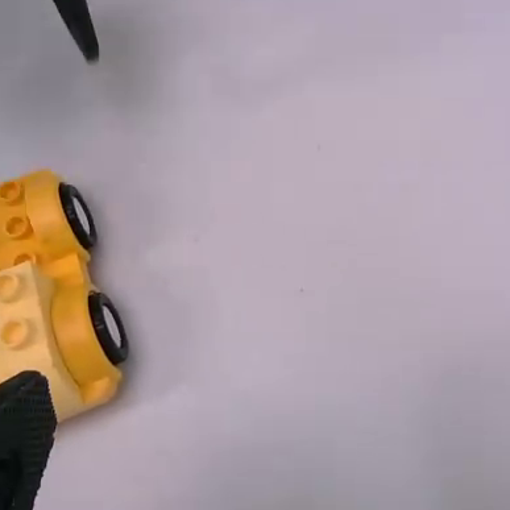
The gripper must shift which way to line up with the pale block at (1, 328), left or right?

Left, judging by the image.

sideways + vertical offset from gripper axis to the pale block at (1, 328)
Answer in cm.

Shift 8.9 cm left and 2.7 cm down.

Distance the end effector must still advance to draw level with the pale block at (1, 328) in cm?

The pale block at (1, 328) is 5.3 cm ahead.

